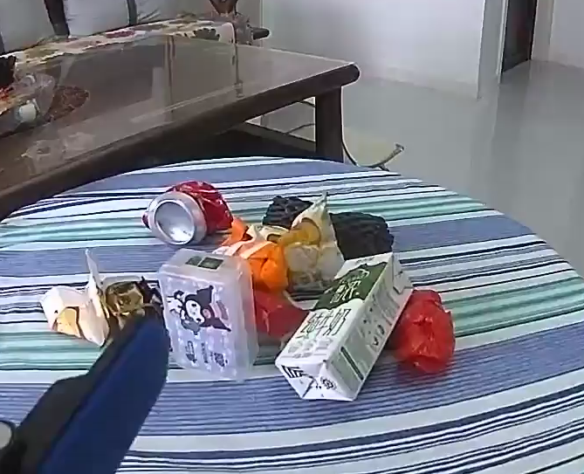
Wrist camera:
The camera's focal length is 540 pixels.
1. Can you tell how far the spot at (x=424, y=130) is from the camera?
219.1 centimeters.
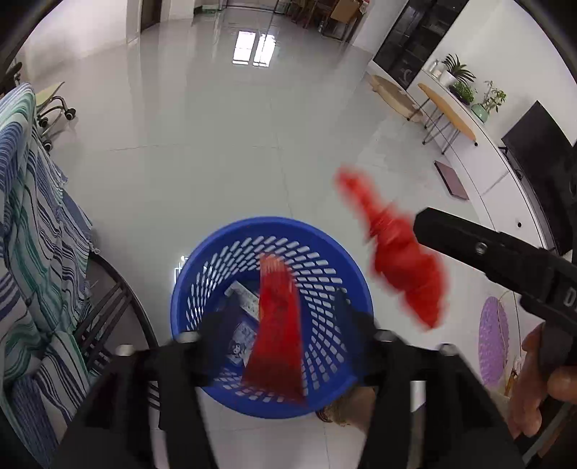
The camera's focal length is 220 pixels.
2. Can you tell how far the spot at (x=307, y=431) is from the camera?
38.5 centimeters.
